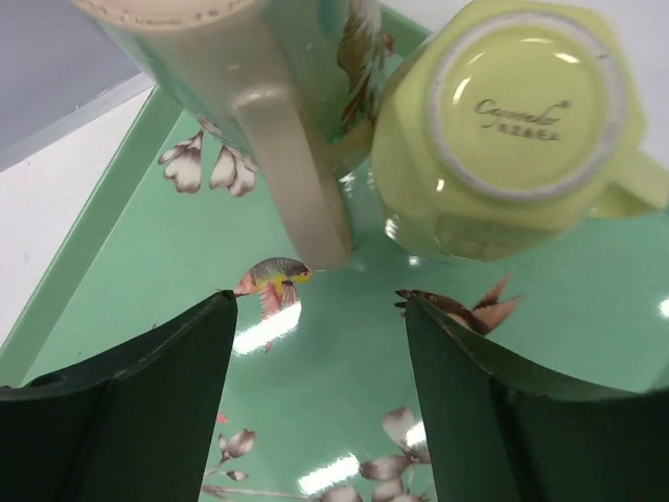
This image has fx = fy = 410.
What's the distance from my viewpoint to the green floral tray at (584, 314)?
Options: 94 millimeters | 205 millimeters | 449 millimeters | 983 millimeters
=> 205 millimeters
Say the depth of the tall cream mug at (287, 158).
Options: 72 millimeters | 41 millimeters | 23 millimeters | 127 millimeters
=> 127 millimeters
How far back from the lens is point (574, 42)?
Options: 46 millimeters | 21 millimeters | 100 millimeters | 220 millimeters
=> 100 millimeters
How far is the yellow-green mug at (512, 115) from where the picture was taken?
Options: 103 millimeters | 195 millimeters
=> 103 millimeters
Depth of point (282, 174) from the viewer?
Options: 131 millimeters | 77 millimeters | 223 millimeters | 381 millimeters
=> 131 millimeters
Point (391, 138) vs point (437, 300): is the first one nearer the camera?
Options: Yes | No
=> Yes
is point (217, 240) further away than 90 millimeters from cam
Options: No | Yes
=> Yes
